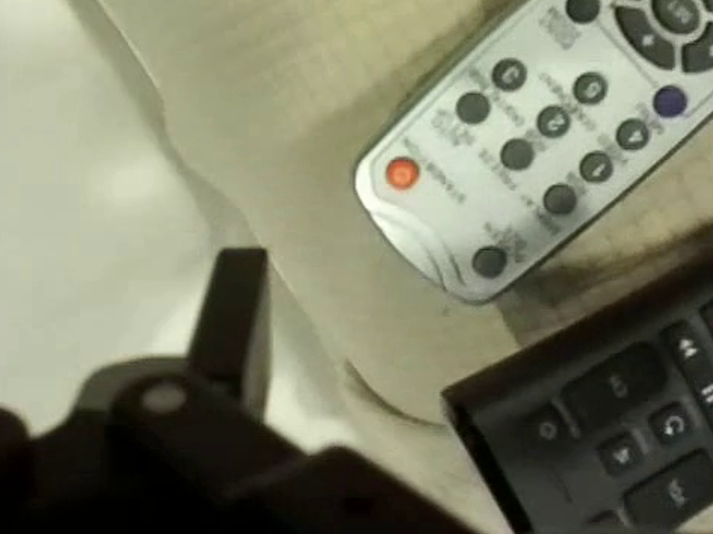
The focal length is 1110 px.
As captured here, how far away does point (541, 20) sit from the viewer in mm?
245

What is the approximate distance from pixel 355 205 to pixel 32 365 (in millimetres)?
228

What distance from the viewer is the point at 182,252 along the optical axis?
48.4 centimetres

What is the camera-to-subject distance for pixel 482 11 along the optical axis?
26.7 centimetres

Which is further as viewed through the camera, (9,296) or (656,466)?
(9,296)

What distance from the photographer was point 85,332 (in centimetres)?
48.4

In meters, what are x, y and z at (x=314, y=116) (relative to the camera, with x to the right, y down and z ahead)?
(-0.011, -0.041, 0.300)

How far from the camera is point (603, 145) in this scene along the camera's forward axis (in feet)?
0.829

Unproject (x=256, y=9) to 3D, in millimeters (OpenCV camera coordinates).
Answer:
(-27, -69, 291)

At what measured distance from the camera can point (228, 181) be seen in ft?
1.280

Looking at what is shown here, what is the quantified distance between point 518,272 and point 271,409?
0.268 metres

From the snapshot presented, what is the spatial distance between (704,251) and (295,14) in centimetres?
11.8

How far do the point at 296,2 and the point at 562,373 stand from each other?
11.6 cm

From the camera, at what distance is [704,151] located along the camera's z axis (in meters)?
0.272

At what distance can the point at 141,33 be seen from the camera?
0.385m

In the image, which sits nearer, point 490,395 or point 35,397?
point 490,395

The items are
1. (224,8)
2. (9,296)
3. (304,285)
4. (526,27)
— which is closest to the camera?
(526,27)

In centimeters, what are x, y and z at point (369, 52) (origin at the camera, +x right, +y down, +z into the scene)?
(0.3, -5.5, 28.0)

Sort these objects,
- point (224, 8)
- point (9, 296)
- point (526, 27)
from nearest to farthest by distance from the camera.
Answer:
point (526, 27), point (224, 8), point (9, 296)

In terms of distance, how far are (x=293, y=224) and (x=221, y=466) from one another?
9.58 inches

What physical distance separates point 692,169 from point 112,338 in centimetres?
29.1

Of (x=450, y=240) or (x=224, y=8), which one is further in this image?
(x=224, y=8)

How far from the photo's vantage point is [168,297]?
0.489 meters
